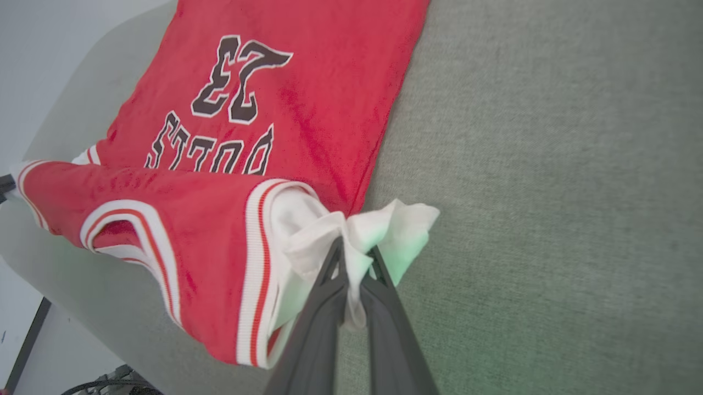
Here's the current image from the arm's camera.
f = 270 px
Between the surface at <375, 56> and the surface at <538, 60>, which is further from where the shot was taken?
I'd go with the surface at <375, 56>.
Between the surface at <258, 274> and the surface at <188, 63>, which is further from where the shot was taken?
I'd go with the surface at <188, 63>.
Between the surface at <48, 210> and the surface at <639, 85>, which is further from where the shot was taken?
I'd go with the surface at <48, 210>.
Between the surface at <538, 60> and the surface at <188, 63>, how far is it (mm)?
My estimate is 316 mm.
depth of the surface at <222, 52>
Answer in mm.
266 mm.
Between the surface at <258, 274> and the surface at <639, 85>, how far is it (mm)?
The distance is about 222 mm.
